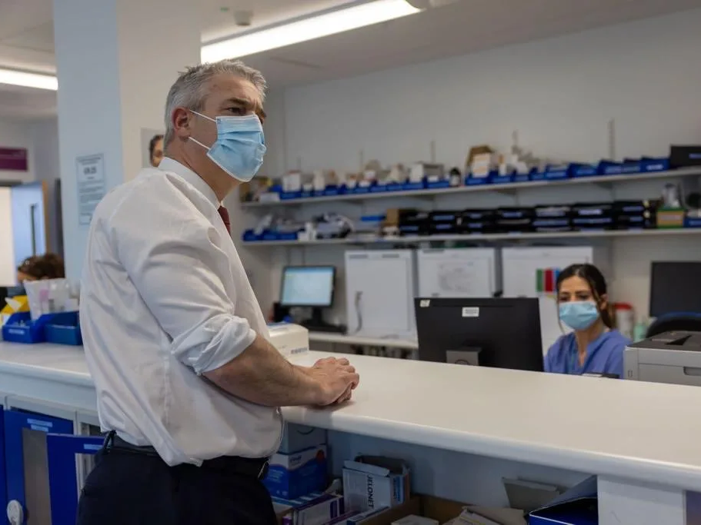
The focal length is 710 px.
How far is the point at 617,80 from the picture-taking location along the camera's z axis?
14.9 feet

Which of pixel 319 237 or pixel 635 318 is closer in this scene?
pixel 635 318

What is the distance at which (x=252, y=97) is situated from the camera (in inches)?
60.7

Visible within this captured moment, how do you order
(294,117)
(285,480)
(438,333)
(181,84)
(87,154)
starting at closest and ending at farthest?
(181,84) < (285,480) < (438,333) < (87,154) < (294,117)

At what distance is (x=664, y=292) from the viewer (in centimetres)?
423

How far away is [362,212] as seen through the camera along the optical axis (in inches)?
230

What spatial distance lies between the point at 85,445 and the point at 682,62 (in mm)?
4020

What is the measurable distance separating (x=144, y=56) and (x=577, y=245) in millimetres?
2861

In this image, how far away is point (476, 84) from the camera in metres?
5.15

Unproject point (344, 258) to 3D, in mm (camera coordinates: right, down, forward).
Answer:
(-51, -32, 5935)

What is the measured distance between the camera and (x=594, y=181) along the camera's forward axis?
14.2ft

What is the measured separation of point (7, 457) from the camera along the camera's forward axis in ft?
7.50

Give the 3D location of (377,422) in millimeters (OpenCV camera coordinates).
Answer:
(51, 302, 1340)

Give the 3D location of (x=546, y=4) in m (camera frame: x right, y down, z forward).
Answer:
(1.11, -1.46, 4.01)

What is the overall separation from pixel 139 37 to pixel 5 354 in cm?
147

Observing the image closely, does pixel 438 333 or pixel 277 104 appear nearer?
pixel 438 333

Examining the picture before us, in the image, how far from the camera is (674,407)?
1.33 metres

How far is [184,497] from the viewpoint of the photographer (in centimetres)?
138

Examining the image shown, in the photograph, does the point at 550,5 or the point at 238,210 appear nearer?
the point at 550,5

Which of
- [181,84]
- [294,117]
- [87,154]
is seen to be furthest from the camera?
[294,117]

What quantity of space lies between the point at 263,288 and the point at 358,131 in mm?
1618

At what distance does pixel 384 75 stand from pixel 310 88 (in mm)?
773

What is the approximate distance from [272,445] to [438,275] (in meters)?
3.64
